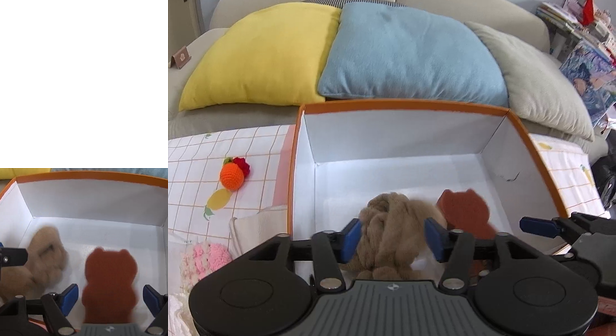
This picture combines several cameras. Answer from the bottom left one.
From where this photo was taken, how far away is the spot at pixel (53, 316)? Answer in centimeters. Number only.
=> 6.9
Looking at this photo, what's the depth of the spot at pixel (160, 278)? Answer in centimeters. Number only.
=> 22.0
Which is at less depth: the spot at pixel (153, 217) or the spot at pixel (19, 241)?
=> spot at pixel (153, 217)
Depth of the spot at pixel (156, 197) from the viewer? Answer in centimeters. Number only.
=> 21.3
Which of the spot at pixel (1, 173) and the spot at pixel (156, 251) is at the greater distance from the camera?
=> spot at pixel (1, 173)
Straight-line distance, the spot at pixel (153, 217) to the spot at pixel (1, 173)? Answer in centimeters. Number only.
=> 50.4
